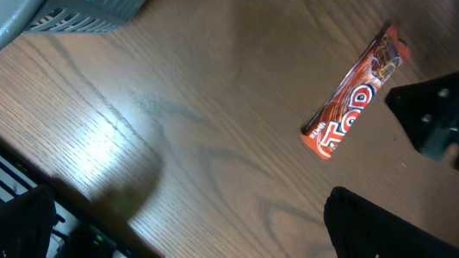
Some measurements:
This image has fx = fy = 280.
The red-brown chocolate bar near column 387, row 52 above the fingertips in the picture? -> Yes.
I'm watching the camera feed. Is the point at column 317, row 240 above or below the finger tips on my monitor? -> Below.
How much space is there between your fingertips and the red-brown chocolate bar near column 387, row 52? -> 36.6cm.
